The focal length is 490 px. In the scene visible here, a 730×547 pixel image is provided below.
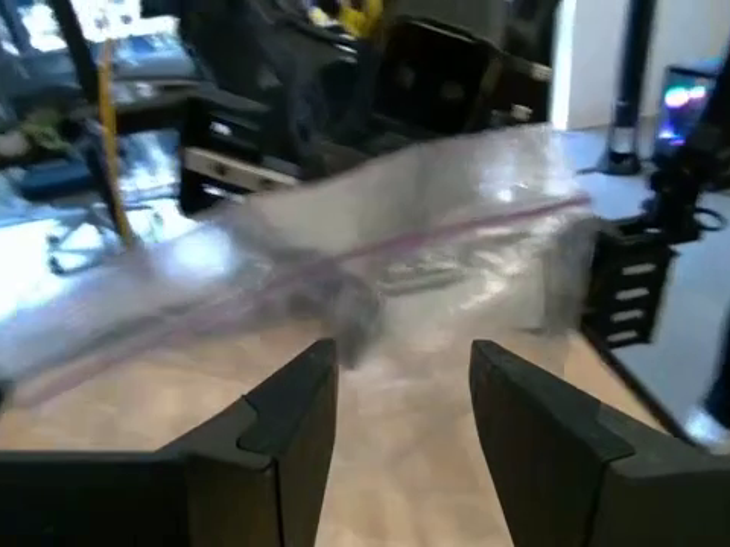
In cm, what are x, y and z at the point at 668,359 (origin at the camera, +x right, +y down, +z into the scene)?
(93.2, 26.4, 150.7)

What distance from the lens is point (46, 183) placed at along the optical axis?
94.54 inches

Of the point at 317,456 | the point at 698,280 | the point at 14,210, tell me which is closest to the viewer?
the point at 317,456

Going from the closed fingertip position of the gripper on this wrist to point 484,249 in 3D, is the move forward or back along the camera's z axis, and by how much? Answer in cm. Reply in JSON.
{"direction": "forward", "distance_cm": 7.4}

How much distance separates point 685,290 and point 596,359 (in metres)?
1.516

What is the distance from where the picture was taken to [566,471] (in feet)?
0.214

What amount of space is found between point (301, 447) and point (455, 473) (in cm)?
43.6

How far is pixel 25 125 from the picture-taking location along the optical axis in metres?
1.626

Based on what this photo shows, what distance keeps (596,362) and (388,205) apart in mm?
476

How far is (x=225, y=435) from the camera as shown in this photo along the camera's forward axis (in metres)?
0.062

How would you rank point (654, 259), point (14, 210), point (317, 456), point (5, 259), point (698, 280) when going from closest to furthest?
point (317, 456) < point (654, 259) < point (698, 280) < point (5, 259) < point (14, 210)

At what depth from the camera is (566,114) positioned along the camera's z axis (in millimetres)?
3052

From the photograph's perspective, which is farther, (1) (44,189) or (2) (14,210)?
(2) (14,210)

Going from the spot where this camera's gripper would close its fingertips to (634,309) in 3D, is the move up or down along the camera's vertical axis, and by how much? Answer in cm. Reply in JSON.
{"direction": "down", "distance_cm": 3.5}

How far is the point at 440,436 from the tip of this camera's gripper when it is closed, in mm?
420

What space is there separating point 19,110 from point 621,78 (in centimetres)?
265.1

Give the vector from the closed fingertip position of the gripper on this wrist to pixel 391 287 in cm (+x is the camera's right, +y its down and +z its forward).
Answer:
(0.0, -1.5, 5.9)

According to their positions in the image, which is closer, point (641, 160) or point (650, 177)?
point (650, 177)

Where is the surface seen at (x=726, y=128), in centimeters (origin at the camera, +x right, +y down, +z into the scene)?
(48.5, -19.5, 66.0)

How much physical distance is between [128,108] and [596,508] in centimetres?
101.1

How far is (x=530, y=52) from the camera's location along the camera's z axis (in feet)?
0.608

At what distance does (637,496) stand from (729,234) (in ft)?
8.238

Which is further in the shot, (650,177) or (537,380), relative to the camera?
(650,177)

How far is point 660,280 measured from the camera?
745 millimetres

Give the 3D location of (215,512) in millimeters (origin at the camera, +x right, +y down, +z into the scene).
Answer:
(-12, 19, 39)

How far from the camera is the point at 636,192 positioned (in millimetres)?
2404

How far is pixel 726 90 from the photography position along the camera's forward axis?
639 mm
